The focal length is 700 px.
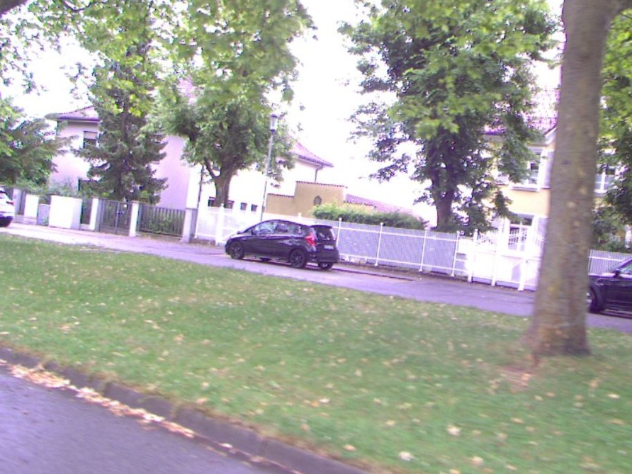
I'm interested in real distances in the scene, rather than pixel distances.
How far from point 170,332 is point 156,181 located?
3177 centimetres

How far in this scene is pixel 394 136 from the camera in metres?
26.4

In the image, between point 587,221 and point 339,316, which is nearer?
point 587,221

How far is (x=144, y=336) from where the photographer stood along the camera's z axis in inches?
336

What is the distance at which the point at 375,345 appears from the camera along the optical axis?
27.8 ft

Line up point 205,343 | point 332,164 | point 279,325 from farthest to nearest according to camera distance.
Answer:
1. point 332,164
2. point 279,325
3. point 205,343

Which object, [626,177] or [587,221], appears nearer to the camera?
[587,221]

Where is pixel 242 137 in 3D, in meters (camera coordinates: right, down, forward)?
(-3.01, -4.07, 31.05)

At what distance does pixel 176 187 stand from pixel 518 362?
37254 millimetres

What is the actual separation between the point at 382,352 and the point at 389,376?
3.28 ft

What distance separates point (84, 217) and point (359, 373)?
32500 millimetres

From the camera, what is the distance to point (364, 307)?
39.6 feet

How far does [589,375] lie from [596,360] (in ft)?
1.93

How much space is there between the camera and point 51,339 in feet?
26.7

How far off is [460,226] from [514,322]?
15.2 m

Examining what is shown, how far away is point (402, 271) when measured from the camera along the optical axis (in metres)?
26.0

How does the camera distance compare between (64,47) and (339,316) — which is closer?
(339,316)

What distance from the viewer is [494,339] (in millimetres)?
8635

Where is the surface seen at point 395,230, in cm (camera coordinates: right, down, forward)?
(308, -24, 2677)

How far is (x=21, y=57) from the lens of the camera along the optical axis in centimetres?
2320

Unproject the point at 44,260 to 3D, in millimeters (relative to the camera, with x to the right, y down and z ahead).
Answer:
(-5293, 467, 14942)

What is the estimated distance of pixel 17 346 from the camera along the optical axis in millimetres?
7831

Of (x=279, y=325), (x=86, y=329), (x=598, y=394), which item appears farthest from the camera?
(x=279, y=325)
